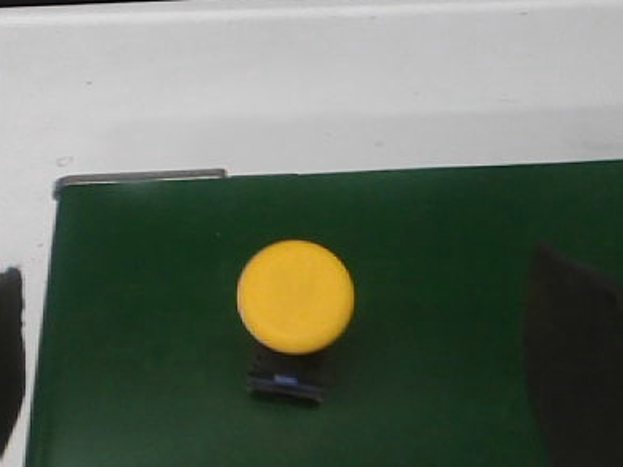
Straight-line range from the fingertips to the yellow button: 6.0 in.
